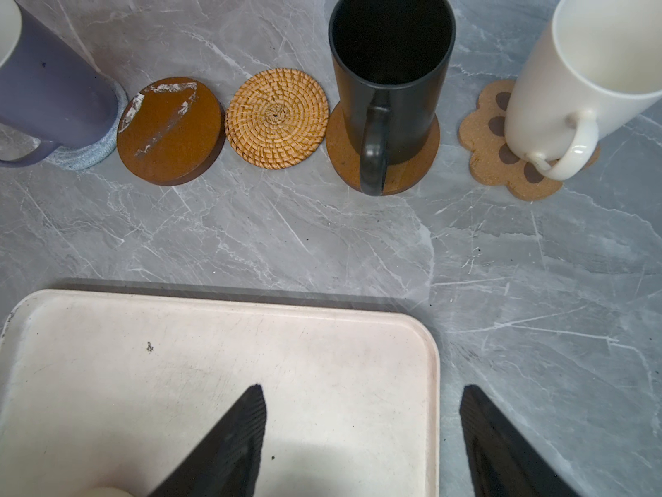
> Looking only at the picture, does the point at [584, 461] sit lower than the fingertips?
Yes.
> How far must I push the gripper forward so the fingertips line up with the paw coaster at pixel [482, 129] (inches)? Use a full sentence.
The gripper's remaining advance to be level with the paw coaster at pixel [482, 129] is 8.8 inches.
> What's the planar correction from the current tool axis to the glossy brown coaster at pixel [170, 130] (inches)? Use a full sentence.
Pointing the fingers straight at the glossy brown coaster at pixel [170, 130] calls for a shift of 8.0 inches left and 2.2 inches up.
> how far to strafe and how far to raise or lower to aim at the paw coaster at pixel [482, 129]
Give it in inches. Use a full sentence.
Lining the jaws up with the paw coaster at pixel [482, 129] requires a translation of 4.2 inches right and 2.4 inches up.
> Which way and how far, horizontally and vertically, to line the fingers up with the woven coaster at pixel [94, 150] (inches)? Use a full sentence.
Pointing the fingers straight at the woven coaster at pixel [94, 150] calls for a shift of 11.2 inches left and 1.6 inches up.
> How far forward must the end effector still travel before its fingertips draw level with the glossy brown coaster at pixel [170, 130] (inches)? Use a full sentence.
The remaining forward travel before the fingers are even with the glossy brown coaster at pixel [170, 130] is 9.2 inches.
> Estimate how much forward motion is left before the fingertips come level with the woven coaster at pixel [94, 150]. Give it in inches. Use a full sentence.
For the fingertips to be even with the woven coaster at pixel [94, 150], the arm must advance 9.1 inches.
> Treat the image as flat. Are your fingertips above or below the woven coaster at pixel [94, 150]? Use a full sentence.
In the image, the fingertips are below the woven coaster at pixel [94, 150].
